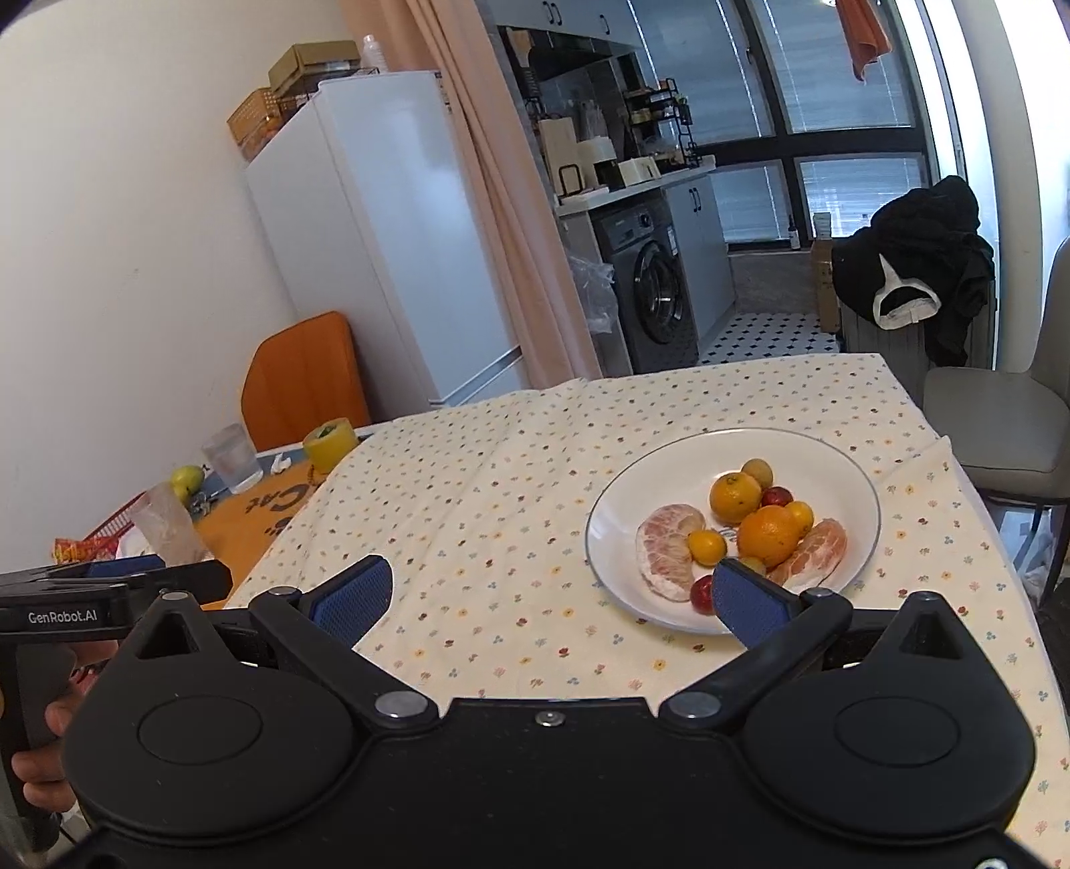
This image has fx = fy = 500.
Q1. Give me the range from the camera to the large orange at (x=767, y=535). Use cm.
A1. 29 centimeters

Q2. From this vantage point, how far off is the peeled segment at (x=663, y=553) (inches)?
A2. 13 inches

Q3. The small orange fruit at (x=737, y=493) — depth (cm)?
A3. 34 centimeters

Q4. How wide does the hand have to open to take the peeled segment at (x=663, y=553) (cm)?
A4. 4 centimeters

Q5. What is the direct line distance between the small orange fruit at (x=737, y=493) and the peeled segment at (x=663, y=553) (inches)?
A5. 3 inches

